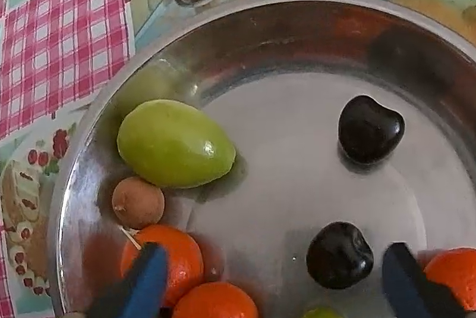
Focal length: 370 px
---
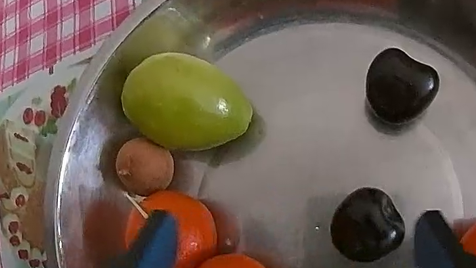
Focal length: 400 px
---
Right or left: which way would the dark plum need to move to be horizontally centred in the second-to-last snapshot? Left.
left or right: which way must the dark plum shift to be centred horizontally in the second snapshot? Left.
